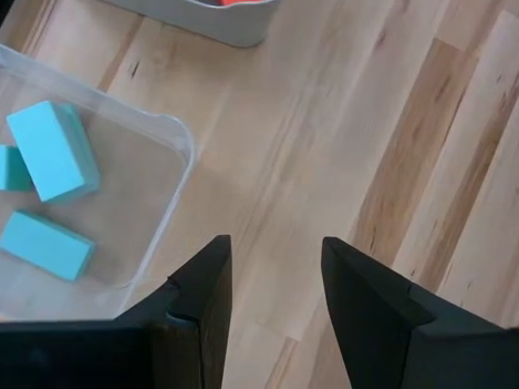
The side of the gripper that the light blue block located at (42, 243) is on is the left.
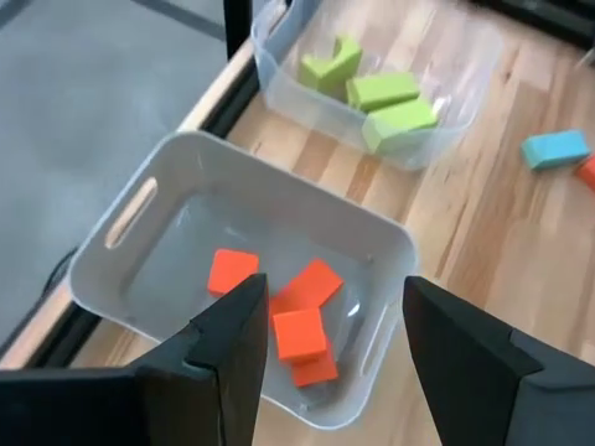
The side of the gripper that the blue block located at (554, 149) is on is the right.
